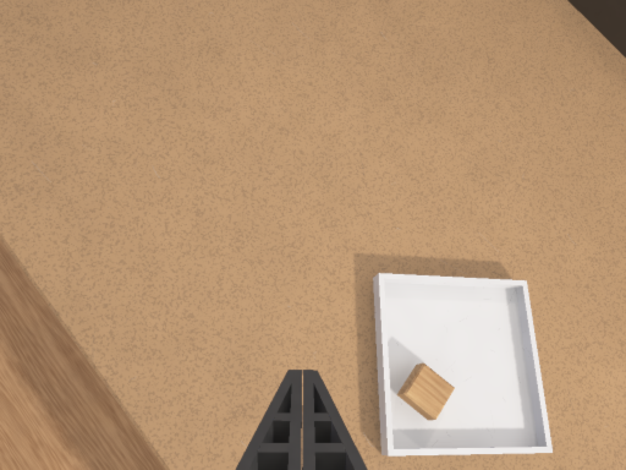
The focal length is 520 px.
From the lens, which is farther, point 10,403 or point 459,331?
point 10,403

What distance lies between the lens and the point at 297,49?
40.8 centimetres

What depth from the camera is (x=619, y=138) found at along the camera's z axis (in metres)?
0.444

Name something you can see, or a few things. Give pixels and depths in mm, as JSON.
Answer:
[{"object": "block", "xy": [426, 392], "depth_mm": 317}, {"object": "tray", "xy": [468, 356], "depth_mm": 346}]

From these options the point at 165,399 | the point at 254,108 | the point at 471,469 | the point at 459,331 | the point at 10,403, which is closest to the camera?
the point at 165,399

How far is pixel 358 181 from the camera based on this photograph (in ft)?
1.241

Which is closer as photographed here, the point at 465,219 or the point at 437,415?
the point at 437,415

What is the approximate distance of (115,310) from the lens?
1.031 ft

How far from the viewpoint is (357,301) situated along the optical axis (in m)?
0.347

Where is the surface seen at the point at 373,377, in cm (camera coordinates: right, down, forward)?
(3.9, 9.1, 33.2)

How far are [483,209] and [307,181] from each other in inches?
5.35

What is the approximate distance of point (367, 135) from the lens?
1.291 feet

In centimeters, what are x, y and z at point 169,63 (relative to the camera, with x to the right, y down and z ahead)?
(-10.5, -12.6, 38.0)

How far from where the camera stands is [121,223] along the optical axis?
1.092 ft

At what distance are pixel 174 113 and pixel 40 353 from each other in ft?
2.853

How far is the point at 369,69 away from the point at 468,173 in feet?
0.375

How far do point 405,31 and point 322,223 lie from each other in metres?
0.194

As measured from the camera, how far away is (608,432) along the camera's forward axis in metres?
0.351
